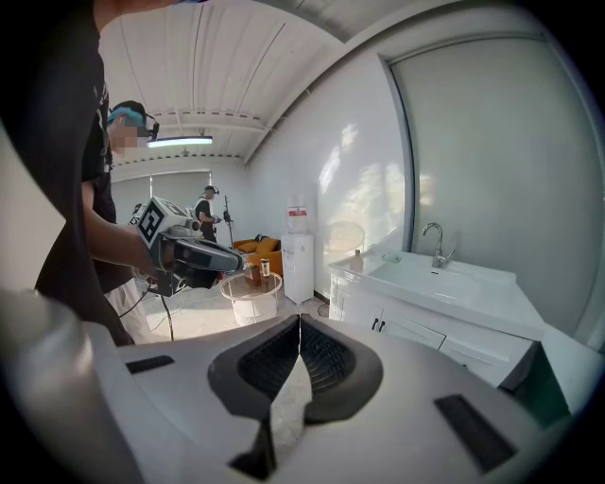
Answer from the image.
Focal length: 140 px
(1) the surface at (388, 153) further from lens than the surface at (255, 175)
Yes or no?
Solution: No
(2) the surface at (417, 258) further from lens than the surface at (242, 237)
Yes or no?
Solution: No
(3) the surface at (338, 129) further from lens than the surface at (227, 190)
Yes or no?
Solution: No
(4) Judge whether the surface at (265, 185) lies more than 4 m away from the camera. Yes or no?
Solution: No
